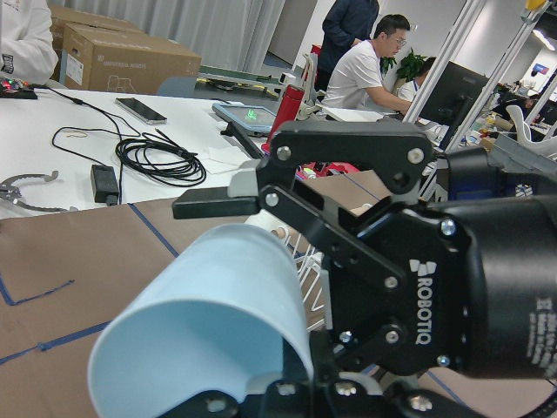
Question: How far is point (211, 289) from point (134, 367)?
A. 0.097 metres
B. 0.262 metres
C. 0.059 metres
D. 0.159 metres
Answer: C

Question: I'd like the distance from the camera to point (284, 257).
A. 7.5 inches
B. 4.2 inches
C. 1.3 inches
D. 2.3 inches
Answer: A

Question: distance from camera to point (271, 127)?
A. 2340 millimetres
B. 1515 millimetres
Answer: B

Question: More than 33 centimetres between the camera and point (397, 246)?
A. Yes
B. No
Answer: B

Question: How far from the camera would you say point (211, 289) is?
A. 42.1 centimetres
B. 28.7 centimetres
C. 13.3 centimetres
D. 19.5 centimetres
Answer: C

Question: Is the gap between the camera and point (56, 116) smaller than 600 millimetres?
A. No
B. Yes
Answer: A

